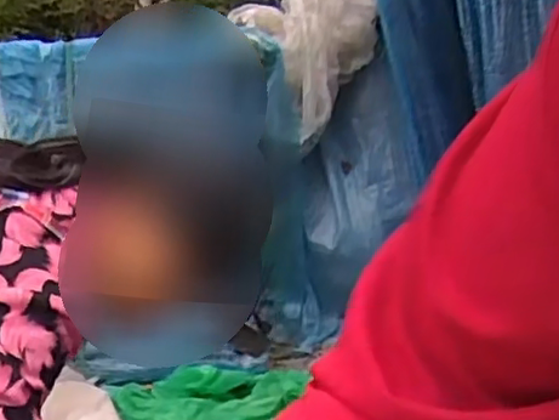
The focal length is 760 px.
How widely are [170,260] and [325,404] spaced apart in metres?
0.541

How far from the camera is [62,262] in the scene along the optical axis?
2.585 ft

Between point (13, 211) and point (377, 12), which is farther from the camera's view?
point (377, 12)

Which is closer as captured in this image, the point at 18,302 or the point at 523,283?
the point at 523,283

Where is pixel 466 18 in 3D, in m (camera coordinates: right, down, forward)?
(0.601, -0.620, 2.518)

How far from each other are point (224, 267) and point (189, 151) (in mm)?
1247

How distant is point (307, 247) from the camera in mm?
2296

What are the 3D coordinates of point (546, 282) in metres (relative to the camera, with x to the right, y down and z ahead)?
(0.091, 0.025, 0.270)

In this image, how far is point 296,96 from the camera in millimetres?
2214

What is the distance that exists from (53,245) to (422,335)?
57.1 centimetres

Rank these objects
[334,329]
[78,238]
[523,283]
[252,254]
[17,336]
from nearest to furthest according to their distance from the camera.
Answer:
1. [523,283]
2. [17,336]
3. [78,238]
4. [252,254]
5. [334,329]

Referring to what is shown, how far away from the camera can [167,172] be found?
6.788 ft

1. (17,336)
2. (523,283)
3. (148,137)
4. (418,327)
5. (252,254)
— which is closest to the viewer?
(523,283)

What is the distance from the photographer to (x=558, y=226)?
0.263 meters

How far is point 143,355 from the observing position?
2.898 ft

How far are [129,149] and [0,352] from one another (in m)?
1.388

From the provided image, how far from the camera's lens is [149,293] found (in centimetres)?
84.3

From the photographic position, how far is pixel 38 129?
2.008 metres

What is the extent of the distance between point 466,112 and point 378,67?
37.3 cm

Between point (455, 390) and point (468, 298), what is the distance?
0.128ft

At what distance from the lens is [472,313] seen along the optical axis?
291mm

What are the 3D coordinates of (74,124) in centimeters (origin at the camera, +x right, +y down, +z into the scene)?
(-56.5, -23.5, 204.4)

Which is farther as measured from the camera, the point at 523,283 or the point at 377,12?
the point at 377,12
